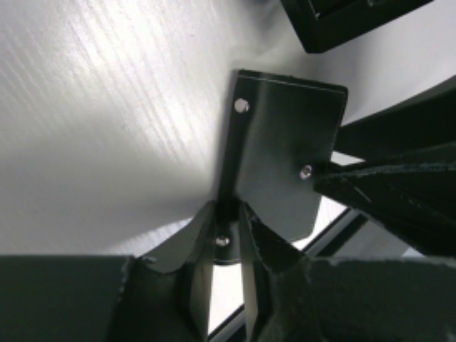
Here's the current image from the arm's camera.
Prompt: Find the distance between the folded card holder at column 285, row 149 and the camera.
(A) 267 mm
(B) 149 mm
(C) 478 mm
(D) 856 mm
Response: (B)

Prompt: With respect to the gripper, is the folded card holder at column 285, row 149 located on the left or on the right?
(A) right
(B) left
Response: (A)

